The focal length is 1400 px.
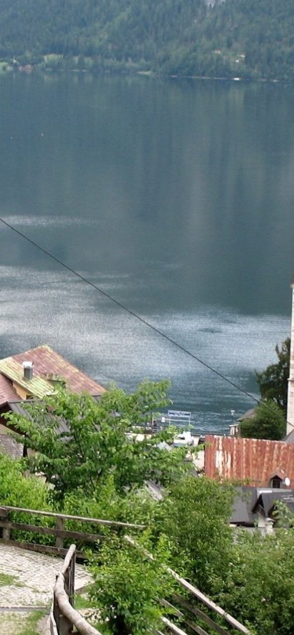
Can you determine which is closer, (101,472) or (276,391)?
(101,472)

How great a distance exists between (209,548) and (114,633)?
5660 millimetres

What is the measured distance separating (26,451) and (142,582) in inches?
649

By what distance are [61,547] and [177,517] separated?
158 centimetres

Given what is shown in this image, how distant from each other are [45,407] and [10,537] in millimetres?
3143

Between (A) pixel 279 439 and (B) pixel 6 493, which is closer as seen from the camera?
(B) pixel 6 493

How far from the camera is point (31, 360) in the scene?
195ft

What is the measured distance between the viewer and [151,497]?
16922 millimetres

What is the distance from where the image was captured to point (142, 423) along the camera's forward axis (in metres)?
20.5

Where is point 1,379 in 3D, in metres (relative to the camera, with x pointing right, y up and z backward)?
(-6.06, -2.58, -58.38)

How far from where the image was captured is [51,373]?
59.0 metres

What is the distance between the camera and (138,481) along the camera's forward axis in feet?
60.8

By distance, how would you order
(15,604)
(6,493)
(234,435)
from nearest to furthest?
(15,604) → (6,493) → (234,435)

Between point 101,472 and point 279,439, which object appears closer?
point 101,472

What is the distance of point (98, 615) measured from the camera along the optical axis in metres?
10.4

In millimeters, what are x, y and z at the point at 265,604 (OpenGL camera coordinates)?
(1236, -3001, -14518)

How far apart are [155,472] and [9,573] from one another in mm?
3620

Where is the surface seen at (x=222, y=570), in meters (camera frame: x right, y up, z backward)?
(0.86, -2.87, -15.79)

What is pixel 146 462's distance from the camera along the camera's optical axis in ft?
60.3

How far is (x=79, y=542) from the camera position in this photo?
15.9 m

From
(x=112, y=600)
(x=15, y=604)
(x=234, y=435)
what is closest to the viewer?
(x=112, y=600)

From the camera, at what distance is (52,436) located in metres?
19.0

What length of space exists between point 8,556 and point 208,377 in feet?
201
